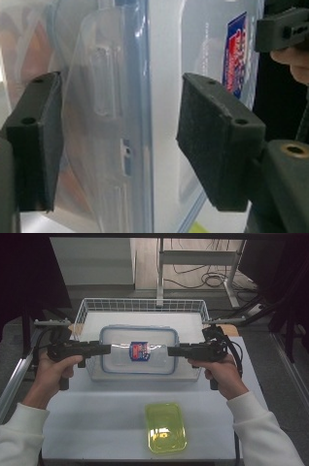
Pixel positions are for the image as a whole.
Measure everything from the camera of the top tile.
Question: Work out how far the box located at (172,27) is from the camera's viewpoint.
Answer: 5.3 inches

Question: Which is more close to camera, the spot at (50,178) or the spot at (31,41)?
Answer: the spot at (50,178)

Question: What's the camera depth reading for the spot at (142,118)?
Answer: 4.6 inches

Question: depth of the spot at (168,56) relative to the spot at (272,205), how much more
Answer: 2.3 inches

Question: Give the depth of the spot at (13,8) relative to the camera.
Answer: 5.5 inches

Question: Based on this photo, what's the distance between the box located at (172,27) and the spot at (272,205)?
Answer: 3.3 inches

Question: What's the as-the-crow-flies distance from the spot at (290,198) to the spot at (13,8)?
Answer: 5.4 inches

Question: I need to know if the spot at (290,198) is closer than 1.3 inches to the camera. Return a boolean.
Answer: false

